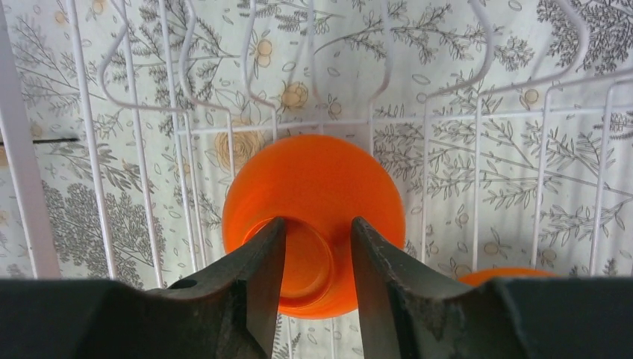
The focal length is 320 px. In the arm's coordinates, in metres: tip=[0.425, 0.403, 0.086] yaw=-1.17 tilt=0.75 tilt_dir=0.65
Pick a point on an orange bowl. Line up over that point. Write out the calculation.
Orange bowl: pixel (313, 181)
Going straight down, the gripper lands at: (317, 222)
Offset right in the image ≈ -0.005 m
Offset up in the image ≈ 0.017 m
Image right, in the arm's axes = (cos(yaw), sin(yaw)) = (cos(-1.17), sin(-1.17)) = (0.390, -0.921)
Image up, in the arm's axes = (-sin(yaw), cos(yaw)) = (0.921, 0.390)
Move = offset right · image right + offset up · image up = -0.005 · (0.390, -0.921) + 0.017 · (0.921, 0.390) = (0.014, 0.011) m
New position = tip + move = (0.425, 0.403) + (0.014, 0.011) = (0.439, 0.414) m
Distance to move = √(0.014² + 0.011²) = 0.018 m
Lined up to begin with (within 0.02 m)? 0.018 < 0.02, so yes
